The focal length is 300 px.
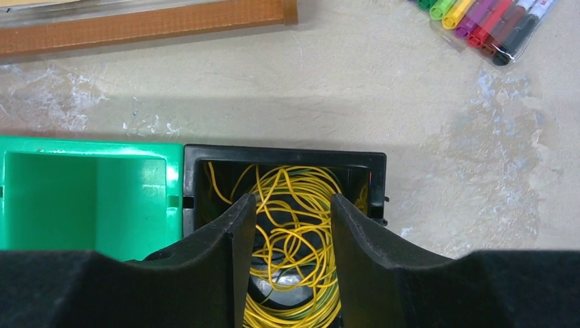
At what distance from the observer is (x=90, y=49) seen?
25.8 centimetres

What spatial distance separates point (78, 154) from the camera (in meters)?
0.181

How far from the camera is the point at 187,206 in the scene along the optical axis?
177mm

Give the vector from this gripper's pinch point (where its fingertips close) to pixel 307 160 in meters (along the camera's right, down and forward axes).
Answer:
(0.009, -0.020, 0.023)

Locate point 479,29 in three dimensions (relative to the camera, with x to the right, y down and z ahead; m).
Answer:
(0.144, -0.110, 0.230)

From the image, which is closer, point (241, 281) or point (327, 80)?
point (241, 281)

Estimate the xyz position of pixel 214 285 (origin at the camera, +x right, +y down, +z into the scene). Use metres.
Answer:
(-0.020, 0.029, 0.072)

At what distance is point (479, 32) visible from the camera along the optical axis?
9.06 inches

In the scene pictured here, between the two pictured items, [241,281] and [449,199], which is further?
[449,199]

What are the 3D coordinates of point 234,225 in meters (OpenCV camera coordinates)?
(-0.020, 0.019, 0.099)

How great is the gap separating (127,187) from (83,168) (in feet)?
0.119

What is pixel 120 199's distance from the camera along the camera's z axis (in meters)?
0.259

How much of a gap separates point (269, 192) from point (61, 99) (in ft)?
0.678

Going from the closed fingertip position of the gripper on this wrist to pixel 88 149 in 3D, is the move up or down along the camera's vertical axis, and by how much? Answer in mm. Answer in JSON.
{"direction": "up", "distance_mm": 27}

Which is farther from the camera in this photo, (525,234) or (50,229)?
(525,234)

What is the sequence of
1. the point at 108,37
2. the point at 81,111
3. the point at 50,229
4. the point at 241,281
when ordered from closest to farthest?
the point at 241,281, the point at 50,229, the point at 108,37, the point at 81,111

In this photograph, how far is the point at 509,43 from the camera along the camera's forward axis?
0.228m

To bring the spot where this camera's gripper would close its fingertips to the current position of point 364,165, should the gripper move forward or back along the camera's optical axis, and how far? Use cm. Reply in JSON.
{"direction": "forward", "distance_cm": 2.2}

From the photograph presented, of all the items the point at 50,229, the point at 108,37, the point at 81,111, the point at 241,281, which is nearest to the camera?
the point at 241,281

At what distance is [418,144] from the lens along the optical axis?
0.813 ft

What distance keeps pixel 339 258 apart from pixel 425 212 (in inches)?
6.49

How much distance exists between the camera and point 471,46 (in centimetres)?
24.2

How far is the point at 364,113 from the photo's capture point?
24.9cm

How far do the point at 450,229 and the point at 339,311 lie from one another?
0.381 ft

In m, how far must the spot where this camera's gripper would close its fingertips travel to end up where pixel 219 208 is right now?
0.086

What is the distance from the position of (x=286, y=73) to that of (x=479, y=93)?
0.527 ft

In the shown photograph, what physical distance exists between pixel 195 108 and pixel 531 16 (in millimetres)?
279
